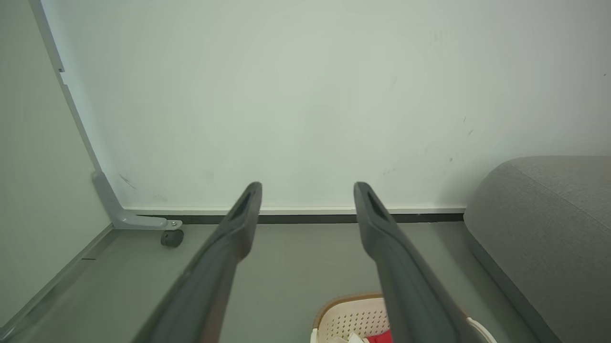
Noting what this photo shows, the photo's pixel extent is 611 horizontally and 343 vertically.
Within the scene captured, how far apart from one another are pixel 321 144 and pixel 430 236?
50.5 centimetres

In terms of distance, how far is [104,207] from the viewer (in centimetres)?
64.1

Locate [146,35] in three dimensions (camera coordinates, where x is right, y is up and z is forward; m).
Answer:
(-0.374, 0.346, 0.516)

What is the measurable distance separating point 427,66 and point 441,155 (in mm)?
277

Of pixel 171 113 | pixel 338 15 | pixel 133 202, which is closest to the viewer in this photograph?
pixel 338 15

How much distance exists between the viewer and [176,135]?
63.9 centimetres

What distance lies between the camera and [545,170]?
0.514 meters

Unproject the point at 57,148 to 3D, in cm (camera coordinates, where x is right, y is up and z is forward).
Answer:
(-58.1, 8.0, 50.4)

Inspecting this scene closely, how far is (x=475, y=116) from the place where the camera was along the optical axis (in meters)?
0.659

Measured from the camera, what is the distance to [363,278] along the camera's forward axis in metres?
0.656

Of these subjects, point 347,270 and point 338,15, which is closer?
point 338,15

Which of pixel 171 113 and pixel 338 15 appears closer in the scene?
pixel 338 15

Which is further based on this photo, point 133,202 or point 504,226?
point 133,202

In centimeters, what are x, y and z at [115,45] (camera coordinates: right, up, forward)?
(-45.4, 32.8, 52.2)

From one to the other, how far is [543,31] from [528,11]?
2.97 inches

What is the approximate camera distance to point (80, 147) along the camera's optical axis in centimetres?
56.3

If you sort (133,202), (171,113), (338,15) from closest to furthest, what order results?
(338,15) → (171,113) → (133,202)

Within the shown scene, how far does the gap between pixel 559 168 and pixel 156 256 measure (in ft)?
3.554

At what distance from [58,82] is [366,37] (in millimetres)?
730

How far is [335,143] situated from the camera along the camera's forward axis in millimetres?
680

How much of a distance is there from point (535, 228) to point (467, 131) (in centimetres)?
32.6

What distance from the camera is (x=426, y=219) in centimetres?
84.4

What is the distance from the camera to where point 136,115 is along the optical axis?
23.79 inches
